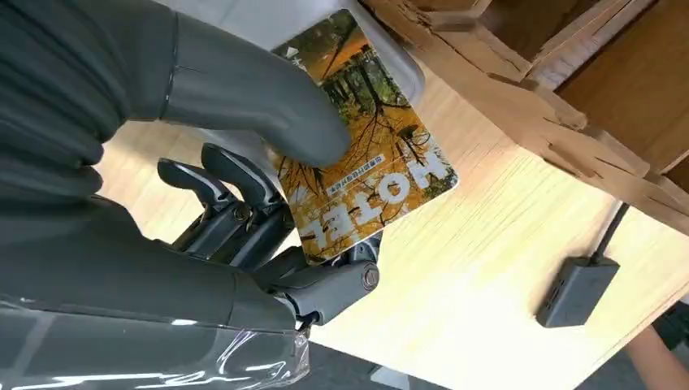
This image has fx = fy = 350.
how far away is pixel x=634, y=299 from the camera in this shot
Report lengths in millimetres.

369 millimetres

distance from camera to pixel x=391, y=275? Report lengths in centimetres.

24.6 centimetres

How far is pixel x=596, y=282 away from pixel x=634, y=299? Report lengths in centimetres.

11.6 centimetres

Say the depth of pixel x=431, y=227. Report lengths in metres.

0.236 metres

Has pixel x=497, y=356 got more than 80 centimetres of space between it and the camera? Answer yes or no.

No

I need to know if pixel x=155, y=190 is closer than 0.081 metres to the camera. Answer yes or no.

No

